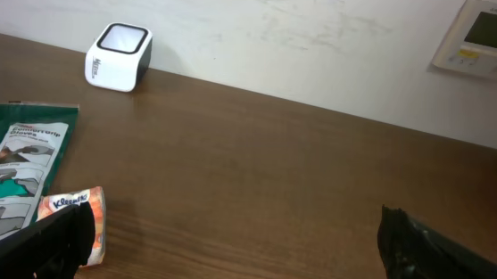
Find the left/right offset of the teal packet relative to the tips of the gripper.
left 25.8 centimetres
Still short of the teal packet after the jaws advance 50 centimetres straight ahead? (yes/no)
no
